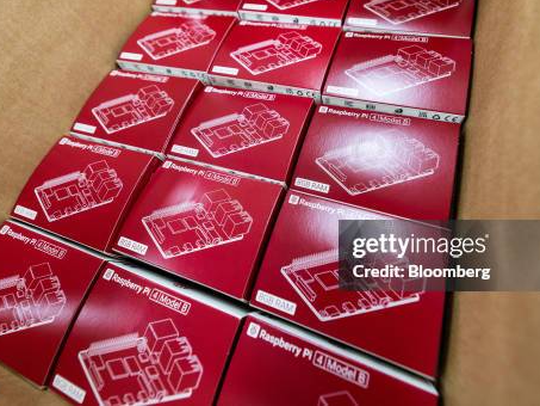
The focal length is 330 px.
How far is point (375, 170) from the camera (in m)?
0.212
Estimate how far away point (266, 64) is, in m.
0.263
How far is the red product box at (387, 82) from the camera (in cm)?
23.2
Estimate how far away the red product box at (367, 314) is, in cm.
18.0
